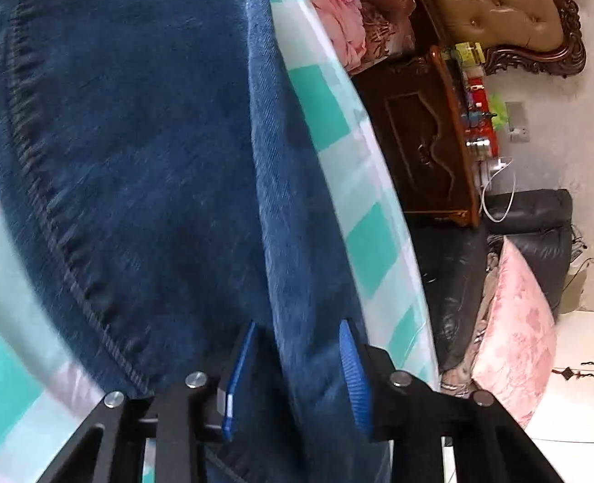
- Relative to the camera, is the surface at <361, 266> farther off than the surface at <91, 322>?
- yes
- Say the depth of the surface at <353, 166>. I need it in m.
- 0.194 m
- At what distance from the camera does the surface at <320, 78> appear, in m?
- 0.172 m
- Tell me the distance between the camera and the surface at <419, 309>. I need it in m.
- 0.284 m
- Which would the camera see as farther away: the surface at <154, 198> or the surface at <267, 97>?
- the surface at <267, 97>
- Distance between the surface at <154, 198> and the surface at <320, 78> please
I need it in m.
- 0.140 m
